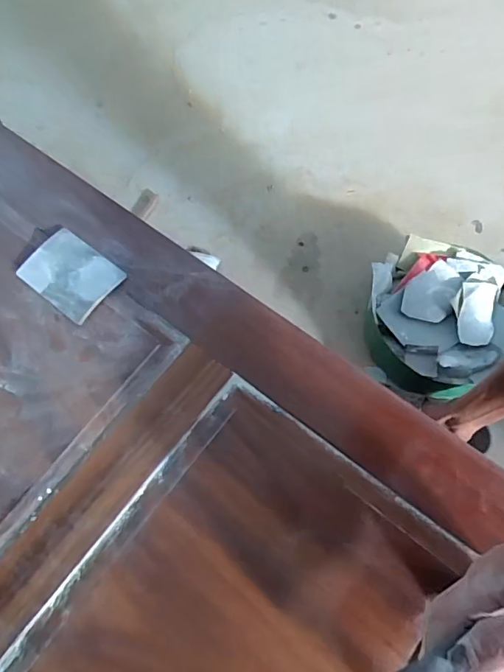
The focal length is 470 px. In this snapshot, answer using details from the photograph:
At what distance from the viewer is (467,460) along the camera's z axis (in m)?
0.434

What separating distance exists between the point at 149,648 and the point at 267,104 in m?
1.089

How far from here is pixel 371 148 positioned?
1.069 m

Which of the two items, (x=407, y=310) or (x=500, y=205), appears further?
(x=500, y=205)

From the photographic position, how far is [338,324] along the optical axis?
0.931m

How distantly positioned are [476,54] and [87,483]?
130.0cm

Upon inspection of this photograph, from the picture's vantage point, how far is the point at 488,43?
115.6 cm

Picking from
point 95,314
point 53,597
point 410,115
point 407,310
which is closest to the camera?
point 53,597

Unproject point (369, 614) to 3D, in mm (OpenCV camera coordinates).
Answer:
(99, 233, 393)

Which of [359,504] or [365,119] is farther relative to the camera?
[365,119]

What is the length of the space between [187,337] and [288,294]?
0.481 meters

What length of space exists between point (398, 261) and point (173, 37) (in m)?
0.820

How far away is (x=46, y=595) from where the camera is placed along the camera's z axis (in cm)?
40.7

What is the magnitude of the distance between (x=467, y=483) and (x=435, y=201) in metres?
0.753

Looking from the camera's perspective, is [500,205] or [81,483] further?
[500,205]

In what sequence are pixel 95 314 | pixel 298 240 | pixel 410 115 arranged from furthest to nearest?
1. pixel 410 115
2. pixel 298 240
3. pixel 95 314

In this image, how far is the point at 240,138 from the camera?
1087mm

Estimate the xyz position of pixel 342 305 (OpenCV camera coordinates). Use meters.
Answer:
(0.180, -0.061, 0.937)

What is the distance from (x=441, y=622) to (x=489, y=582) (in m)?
0.045

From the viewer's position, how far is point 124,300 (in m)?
0.504

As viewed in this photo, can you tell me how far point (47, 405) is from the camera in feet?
1.528

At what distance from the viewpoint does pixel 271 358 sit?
47.9 cm

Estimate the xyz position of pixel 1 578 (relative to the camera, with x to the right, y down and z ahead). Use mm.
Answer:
(-219, 212, 411)
